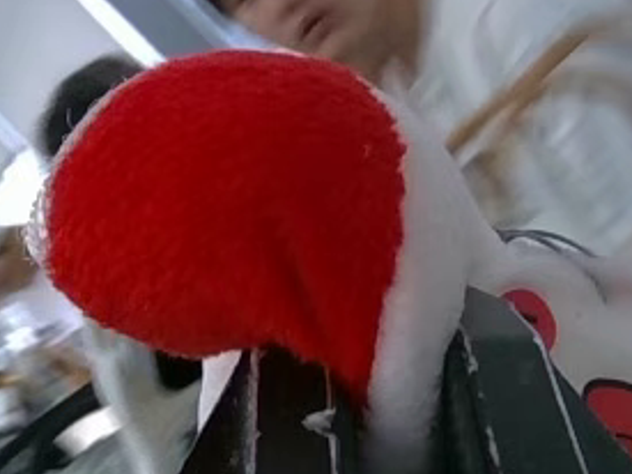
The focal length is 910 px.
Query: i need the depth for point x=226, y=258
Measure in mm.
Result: 72 mm
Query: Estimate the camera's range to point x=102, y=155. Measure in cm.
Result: 7.6 cm
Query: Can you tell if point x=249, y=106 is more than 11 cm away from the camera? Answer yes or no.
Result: no
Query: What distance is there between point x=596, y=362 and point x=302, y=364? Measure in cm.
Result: 5.8 cm
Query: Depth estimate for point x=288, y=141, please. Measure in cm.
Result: 7.4 cm
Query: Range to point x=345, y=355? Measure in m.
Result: 0.070 m
